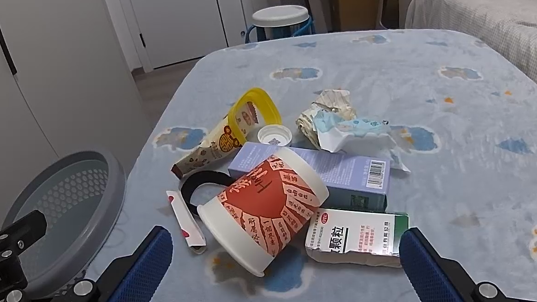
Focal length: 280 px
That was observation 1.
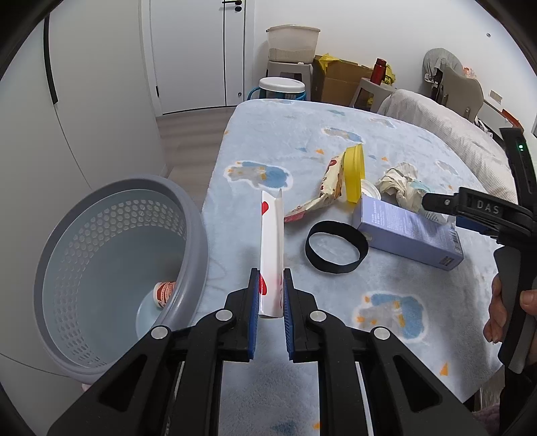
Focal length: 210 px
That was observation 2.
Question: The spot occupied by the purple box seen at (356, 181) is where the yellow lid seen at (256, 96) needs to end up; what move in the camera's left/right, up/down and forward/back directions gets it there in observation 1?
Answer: 4 inches to the right, 4 inches down, 4 inches back

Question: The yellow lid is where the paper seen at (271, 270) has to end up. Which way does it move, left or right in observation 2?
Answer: right

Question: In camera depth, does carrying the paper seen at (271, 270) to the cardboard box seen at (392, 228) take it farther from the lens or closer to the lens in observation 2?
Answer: farther

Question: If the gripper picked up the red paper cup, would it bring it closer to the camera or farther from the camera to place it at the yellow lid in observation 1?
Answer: farther

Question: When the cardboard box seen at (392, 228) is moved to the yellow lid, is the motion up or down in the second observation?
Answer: up

